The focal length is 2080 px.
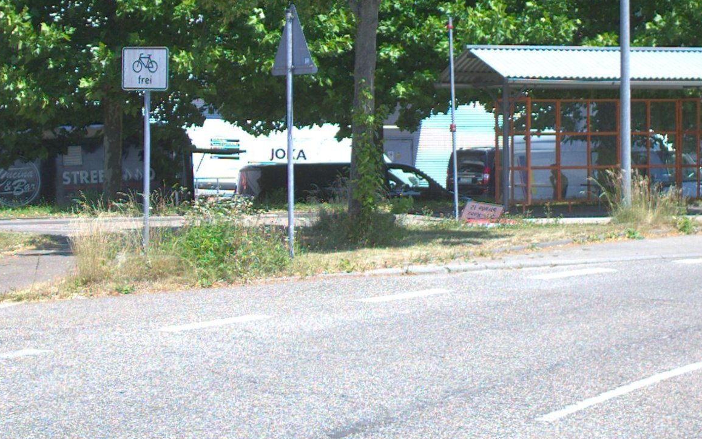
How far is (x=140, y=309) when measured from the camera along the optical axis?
18847 millimetres

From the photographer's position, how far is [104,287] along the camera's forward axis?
68.1ft

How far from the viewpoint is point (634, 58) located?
34.2 m

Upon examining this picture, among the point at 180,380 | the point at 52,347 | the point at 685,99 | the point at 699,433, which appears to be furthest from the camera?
the point at 685,99

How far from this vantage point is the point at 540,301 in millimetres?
19456

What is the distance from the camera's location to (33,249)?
1048 inches

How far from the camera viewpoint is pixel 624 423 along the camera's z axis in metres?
11.9

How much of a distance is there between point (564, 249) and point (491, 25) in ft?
30.0

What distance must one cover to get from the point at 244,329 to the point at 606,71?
1752cm

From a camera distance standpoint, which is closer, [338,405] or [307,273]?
[338,405]

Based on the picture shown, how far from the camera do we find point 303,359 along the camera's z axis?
14.8 m

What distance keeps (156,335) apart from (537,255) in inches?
375

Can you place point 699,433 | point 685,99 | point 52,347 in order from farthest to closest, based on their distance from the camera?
point 685,99 > point 52,347 > point 699,433

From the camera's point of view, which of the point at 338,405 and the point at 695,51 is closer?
the point at 338,405

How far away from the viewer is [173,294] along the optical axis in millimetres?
20457

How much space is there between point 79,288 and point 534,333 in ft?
18.9

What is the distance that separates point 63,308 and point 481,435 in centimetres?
865

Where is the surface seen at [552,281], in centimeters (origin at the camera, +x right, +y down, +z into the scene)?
(206, 63, 2133)

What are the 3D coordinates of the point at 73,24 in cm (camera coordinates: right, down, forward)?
(-446, -310, 3327)

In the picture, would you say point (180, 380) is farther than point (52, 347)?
No

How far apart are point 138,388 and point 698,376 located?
3832mm

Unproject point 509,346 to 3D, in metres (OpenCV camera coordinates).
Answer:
(1.20, 0.95, 15.72)

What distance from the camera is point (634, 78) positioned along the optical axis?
109 ft
